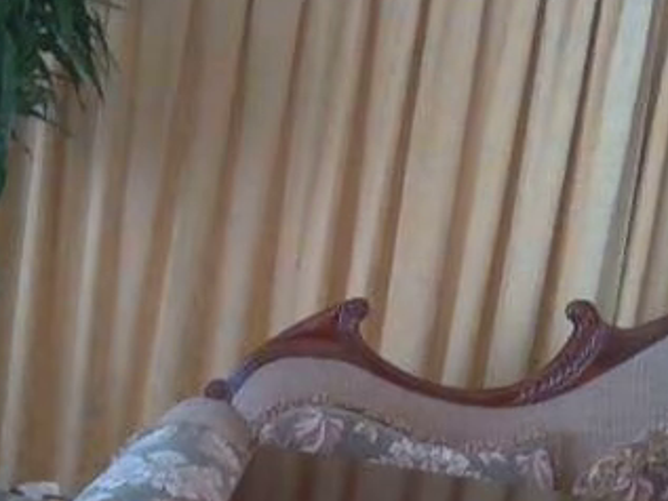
Q: Check: pixel (470,32) nearer than 500 centimetres to camera? Reply YES or NO.
A: YES
Q: How far into the scene is pixel (570,268), counting from the camera? Don't use digits.
A: Two hundred fifty-four centimetres
Q: I want to know how far pixel (380,3) is from the camera. Don't use digits.
A: Two hundred fifty-nine centimetres
Q: So is pixel (350,276) further from the camera than 100 centimetres, would you say? Reply YES or NO.
A: YES
Q: Tell me how far into the scene pixel (588,22) sits, measured from the camera. Don't use digits.
A: Two hundred fifty-five centimetres
